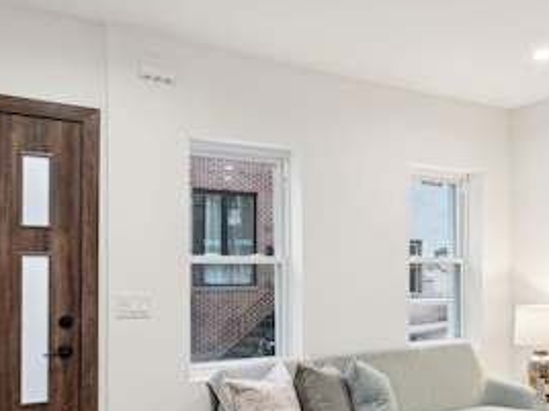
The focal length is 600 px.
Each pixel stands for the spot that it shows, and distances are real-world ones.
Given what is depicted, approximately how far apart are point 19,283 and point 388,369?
2.08 metres

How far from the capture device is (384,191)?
13.4 ft

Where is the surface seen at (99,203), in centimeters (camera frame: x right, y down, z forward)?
(-86, 1, 327)

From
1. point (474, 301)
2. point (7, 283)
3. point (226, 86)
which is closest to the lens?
point (7, 283)

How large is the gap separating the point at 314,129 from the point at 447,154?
114 cm

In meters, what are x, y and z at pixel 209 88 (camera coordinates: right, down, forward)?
(-0.33, -0.64, 3.62)

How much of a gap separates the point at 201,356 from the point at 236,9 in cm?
190

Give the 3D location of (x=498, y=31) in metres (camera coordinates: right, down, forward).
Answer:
(1.22, -0.93, 3.22)

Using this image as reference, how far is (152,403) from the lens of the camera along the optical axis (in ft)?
10.6

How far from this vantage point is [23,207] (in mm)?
3162

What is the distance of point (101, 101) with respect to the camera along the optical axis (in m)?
3.37

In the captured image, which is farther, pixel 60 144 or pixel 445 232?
pixel 445 232

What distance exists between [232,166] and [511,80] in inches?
76.8

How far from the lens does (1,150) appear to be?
3149mm

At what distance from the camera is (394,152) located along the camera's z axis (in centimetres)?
416

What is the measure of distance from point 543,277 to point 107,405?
3144 mm

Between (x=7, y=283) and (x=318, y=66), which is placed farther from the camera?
(x=318, y=66)

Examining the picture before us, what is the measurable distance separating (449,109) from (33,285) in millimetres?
3012

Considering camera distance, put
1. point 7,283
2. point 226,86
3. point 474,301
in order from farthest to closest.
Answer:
point 474,301 > point 226,86 > point 7,283

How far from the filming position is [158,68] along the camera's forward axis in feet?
11.4

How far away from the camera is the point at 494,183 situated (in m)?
4.59

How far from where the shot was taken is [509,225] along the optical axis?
4609 mm
